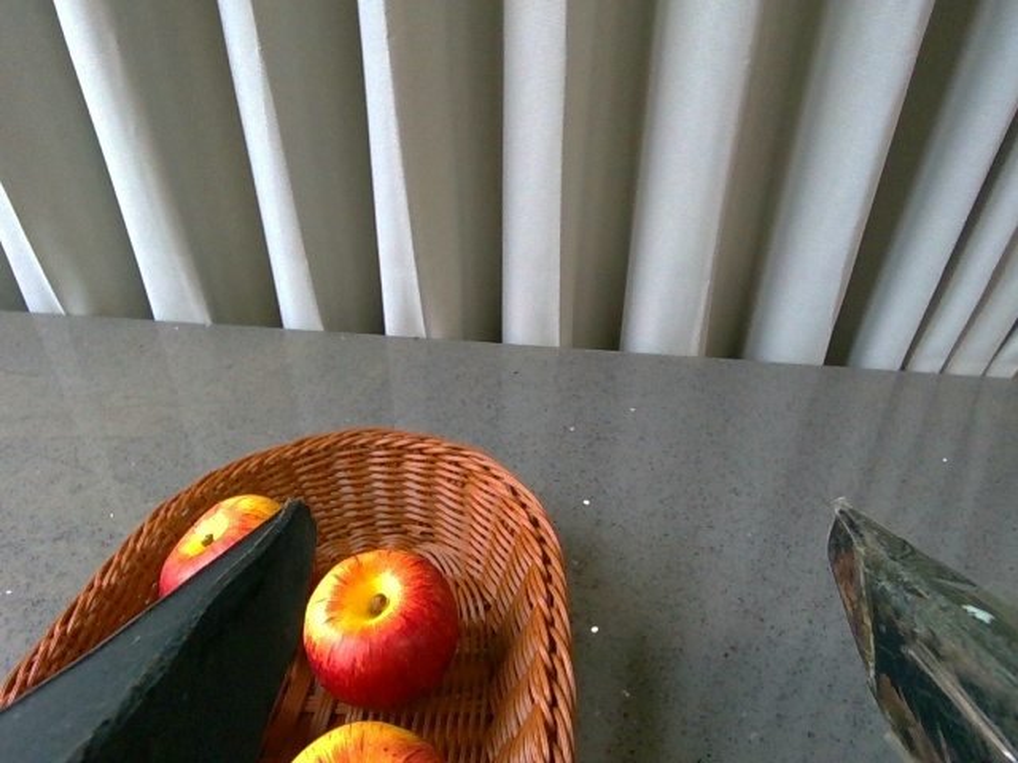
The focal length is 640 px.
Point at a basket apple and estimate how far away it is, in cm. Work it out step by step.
Pixel: (379, 619)
Edge pixels: (381, 550), (381, 708)
Size in the image = 708 − 550 = 158 px
Real size ≈ 6.8 cm
Depth = focal length × real size ÷ size in the image = 640 × 6.8 ÷ 158 = 27.5 cm
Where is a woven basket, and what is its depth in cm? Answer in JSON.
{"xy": [384, 488], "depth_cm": 41.5}
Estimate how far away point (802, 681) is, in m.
0.343
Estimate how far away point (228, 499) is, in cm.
38.0
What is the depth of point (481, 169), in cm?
61.8
